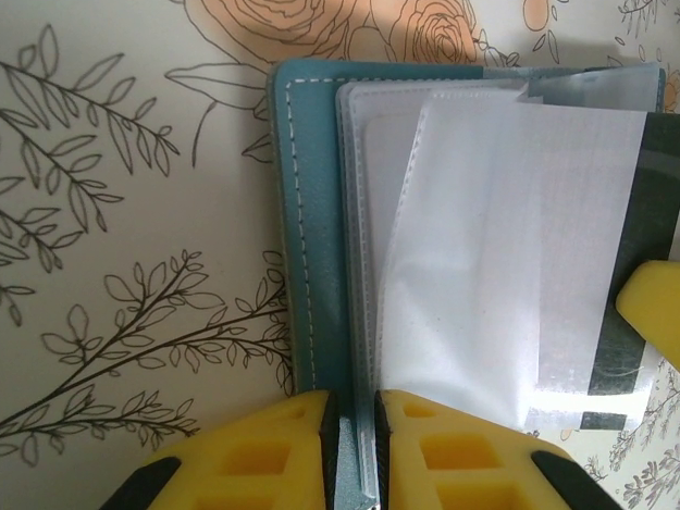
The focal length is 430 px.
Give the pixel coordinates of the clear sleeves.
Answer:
(359, 264)

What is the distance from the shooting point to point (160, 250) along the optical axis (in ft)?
0.238

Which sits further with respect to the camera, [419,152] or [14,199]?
[419,152]

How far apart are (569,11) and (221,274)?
131 mm

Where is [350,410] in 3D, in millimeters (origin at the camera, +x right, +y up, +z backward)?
(2, -35, -95)

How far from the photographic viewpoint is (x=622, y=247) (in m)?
0.106

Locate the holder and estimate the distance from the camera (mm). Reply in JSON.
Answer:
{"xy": [305, 210], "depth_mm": 81}

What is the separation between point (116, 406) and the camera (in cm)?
7.2

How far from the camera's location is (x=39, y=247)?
63 millimetres

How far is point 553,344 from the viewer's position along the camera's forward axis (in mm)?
113

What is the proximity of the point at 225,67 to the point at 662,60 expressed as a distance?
0.185 meters

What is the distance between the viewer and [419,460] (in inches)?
2.43

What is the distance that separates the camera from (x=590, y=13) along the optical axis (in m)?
0.135

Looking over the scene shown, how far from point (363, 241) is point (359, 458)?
5.1 centimetres

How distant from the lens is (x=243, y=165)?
0.257 ft

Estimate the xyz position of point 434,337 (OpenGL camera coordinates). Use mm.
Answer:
(22, -19, -96)

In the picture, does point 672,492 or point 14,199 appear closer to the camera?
point 14,199

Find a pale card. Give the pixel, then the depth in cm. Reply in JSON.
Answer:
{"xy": [588, 232], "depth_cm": 10.4}

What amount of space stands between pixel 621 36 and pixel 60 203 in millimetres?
180

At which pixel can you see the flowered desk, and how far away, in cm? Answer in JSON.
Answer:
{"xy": [114, 210], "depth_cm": 6.8}

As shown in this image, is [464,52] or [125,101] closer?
[125,101]
